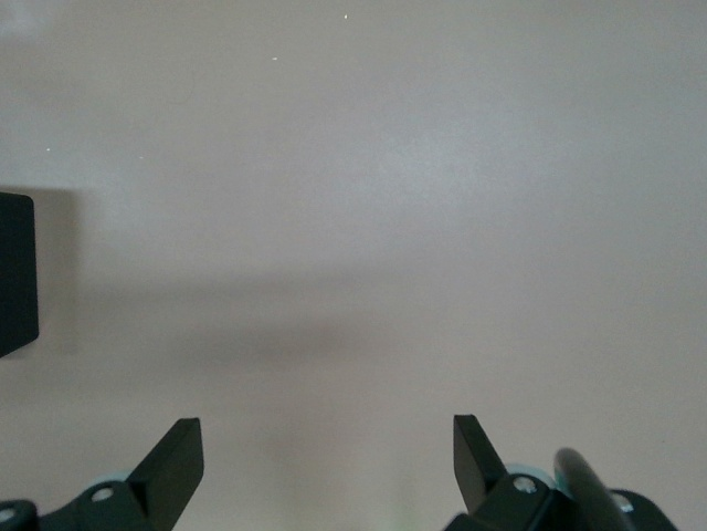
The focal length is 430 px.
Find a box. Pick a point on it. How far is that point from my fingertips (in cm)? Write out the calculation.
Where the fingertips would meet: pixel (328, 423), depth ≈ 16.4 cm
Box: pixel (18, 270), depth ≈ 60.8 cm
Forward = object depth - fingertip depth = 60.8 - 16.4 = 44.4 cm
Right of the fingertips ≈ -47.5 cm
Down from the fingertips ≈ -5.5 cm
Total distance = sqrt(forward^2 + right^2 + down^2) = sqrt(44.4^2 + (-47.5)^2 + (-5.5)^2) = 65.3 cm
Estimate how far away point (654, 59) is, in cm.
58.1
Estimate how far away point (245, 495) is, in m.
0.691
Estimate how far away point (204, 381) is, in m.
0.667
